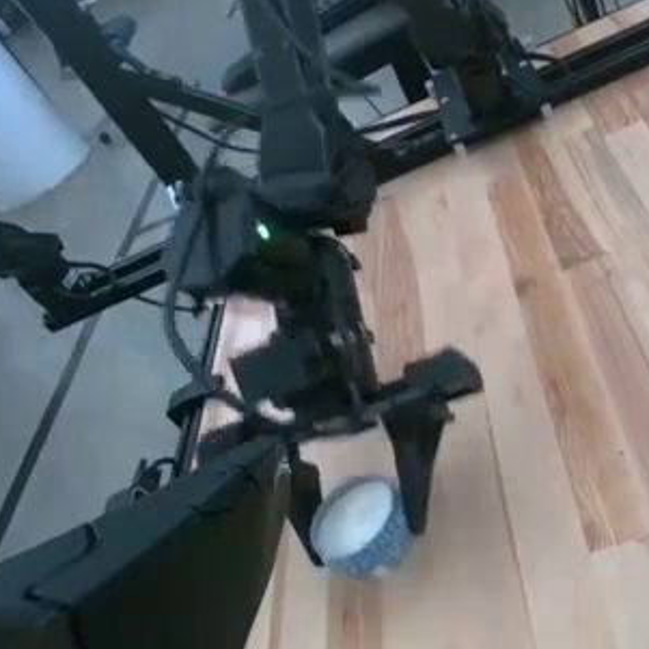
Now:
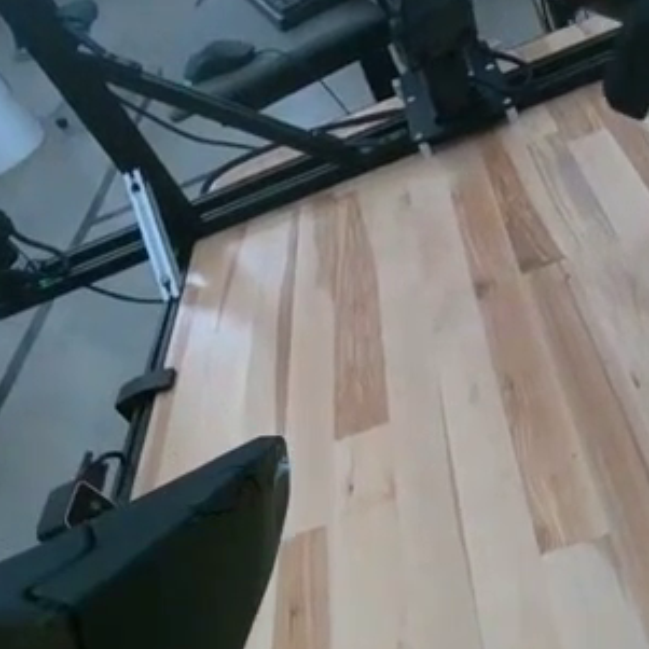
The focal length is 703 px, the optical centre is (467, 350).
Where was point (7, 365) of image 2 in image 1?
[61, 373]
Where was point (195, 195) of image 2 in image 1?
hidden
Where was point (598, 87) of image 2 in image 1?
[632, 79]
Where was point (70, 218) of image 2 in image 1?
[114, 231]
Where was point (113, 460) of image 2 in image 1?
[166, 466]
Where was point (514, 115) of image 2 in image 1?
[548, 111]
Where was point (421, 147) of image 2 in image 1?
[456, 147]
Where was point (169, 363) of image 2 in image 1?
[216, 370]
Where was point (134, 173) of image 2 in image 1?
[177, 184]
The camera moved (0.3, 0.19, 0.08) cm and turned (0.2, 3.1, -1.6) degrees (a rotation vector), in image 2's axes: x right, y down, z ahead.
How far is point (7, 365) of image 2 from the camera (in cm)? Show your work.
Match in image 1: (61, 373)
Lens distortion: small
With the camera's turn undone = (61, 373) rotated by (-0.2, -3.1, 1.6) degrees = (8, 364)
Shift in x = 8 - 7 = 1 px, too small to triangulate
Estimated depth: about 251.5 cm
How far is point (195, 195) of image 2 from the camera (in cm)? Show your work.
Match in image 1: hidden, so can't triangulate
Estimated depth: about 91.1 cm
